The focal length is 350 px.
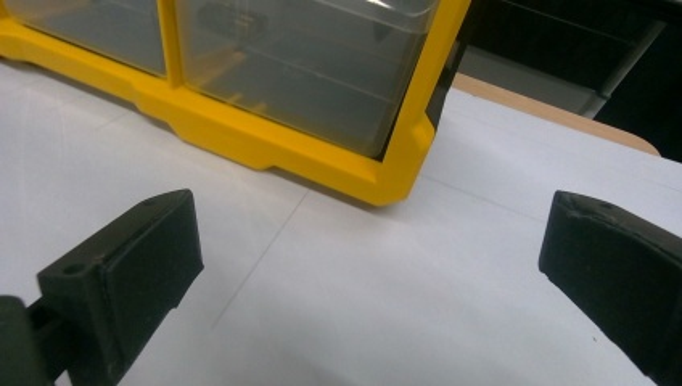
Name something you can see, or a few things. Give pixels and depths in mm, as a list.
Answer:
- organiser [266,137]: 173 mm

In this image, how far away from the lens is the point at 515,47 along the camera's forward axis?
1321 millimetres

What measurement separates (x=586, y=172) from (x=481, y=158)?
0.085 m

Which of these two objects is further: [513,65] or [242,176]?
[513,65]

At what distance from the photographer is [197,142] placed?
190mm

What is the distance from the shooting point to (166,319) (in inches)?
4.93

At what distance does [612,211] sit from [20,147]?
238 millimetres

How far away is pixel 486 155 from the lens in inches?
9.75

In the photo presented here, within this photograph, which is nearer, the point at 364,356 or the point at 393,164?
the point at 364,356

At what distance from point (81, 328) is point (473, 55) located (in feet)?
5.136

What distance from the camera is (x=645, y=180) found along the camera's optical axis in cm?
26.5

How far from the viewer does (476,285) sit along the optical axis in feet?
0.534

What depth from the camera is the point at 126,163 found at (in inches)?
6.94

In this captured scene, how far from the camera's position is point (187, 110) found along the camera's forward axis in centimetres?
17.9

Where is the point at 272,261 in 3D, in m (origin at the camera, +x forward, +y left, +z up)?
(0.151, 0.029, -0.030)

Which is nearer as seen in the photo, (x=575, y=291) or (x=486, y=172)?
(x=575, y=291)

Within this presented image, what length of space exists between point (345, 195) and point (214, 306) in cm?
8.6

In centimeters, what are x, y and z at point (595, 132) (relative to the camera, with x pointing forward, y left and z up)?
(36.6, -27.0, 6.3)
